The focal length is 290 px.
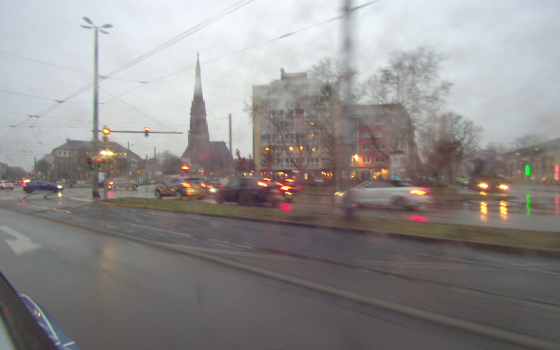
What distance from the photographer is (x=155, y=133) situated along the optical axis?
27.8m

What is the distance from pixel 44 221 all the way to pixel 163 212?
13.8ft

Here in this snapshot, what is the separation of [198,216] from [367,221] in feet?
21.0

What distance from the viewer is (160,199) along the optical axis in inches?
728

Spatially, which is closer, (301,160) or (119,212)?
(119,212)

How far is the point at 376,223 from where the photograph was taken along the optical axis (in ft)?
27.6

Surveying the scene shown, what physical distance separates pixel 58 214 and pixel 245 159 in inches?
1339

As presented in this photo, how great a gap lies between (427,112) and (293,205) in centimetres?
3491

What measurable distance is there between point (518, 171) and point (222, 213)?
2775 inches

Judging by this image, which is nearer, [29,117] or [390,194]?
[390,194]

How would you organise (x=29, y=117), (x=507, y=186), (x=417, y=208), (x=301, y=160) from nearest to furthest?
(x=417, y=208), (x=29, y=117), (x=507, y=186), (x=301, y=160)

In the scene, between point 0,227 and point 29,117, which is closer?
point 0,227

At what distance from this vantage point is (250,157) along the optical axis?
55144 mm

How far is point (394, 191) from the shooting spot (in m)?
13.2

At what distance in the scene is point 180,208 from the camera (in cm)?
1367

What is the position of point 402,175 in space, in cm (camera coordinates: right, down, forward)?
(1305, 12, 2980)

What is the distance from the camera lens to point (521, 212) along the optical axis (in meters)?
28.6

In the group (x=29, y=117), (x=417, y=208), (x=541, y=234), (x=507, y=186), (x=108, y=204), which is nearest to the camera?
(x=541, y=234)

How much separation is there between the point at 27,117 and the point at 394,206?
75.5ft

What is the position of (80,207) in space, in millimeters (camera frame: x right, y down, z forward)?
(-11154, 1843, 16584)

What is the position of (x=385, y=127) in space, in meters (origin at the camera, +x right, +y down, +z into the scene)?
(24.66, -10.24, 65.41)

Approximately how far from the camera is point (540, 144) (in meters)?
58.6

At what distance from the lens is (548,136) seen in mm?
59989
